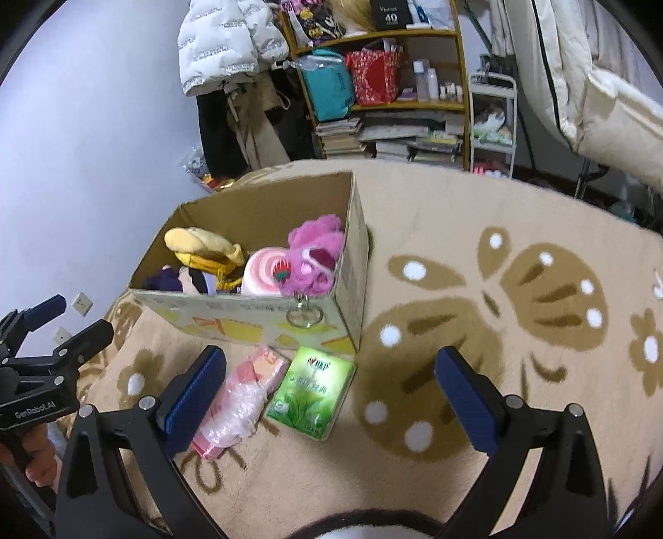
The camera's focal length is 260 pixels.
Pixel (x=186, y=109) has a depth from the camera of 0.969 m.
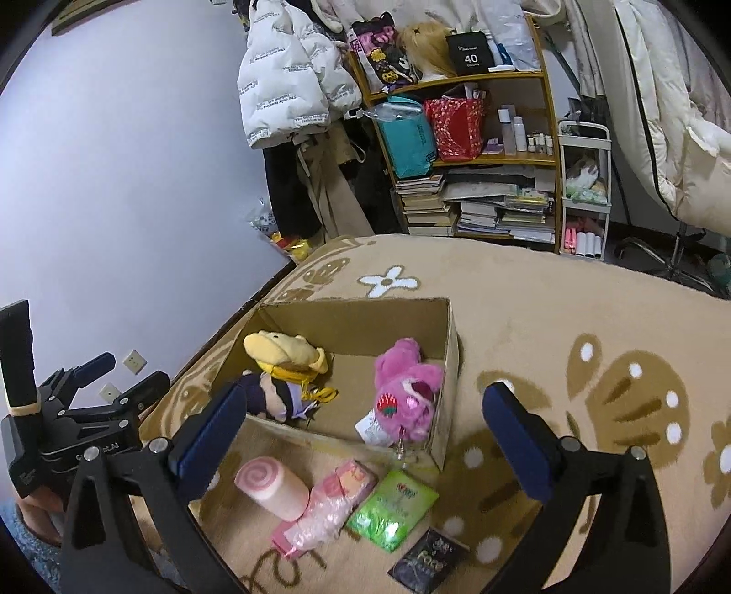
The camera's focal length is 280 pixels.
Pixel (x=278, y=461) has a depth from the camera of 0.258 m.
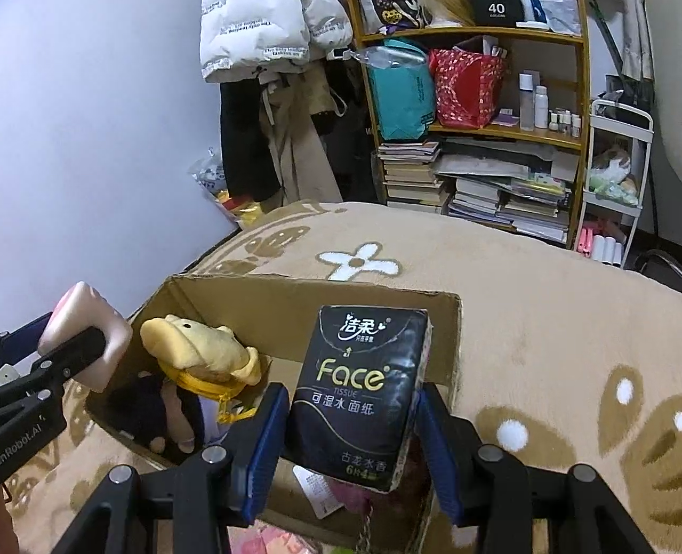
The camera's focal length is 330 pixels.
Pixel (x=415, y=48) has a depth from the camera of 0.801 m.
